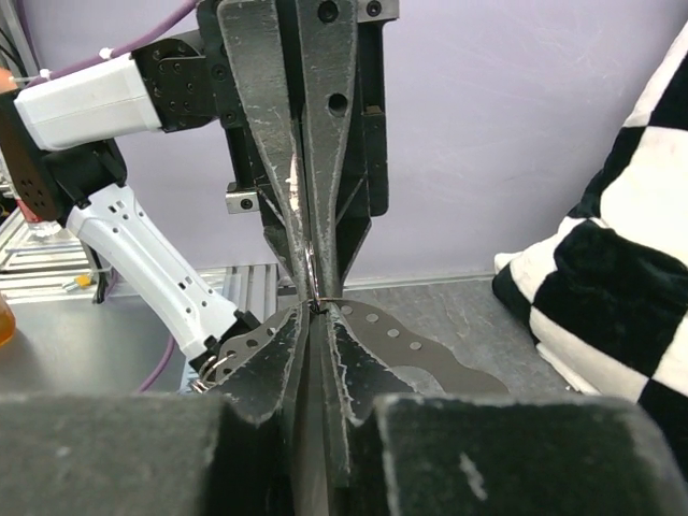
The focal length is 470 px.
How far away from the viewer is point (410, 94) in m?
0.678

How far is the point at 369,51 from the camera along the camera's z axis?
189mm

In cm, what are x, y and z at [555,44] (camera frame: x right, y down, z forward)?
(29.3, -29.7, 66.0)

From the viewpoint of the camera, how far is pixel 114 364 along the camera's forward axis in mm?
637

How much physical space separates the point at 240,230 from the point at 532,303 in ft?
1.533

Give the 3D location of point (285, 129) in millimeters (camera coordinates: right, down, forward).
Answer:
(-22, -47, 170)

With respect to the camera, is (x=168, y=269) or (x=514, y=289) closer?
(x=168, y=269)

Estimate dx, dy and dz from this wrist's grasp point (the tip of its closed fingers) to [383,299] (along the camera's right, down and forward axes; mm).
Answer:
(72, 50, 606)

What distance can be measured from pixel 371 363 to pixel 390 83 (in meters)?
0.634

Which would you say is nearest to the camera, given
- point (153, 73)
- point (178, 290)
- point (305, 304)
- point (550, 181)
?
point (305, 304)

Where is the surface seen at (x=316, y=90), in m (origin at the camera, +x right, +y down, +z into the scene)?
(-0.010, -0.061, 0.168)

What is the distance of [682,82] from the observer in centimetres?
56.0

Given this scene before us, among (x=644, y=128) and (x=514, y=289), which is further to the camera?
(x=514, y=289)

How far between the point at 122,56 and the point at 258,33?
20.0cm

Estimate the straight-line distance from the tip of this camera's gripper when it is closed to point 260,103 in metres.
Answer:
0.079

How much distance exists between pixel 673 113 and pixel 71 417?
68.6cm

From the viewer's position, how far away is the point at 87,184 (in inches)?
17.14

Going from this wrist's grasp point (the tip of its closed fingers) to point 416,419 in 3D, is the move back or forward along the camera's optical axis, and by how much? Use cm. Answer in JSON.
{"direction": "back", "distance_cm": 11.7}

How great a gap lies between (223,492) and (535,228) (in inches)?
35.02

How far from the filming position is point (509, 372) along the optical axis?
63.5 centimetres

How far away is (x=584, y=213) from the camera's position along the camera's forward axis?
0.626 m

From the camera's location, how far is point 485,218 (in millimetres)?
824

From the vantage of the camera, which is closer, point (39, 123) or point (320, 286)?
point (320, 286)

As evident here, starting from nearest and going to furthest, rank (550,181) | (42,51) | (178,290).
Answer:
(178,290) → (42,51) → (550,181)

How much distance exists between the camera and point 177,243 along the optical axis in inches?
30.91

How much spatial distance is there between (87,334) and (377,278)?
1.550ft

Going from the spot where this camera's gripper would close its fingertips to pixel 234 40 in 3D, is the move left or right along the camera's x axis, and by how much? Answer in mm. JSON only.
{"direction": "left", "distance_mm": 30}
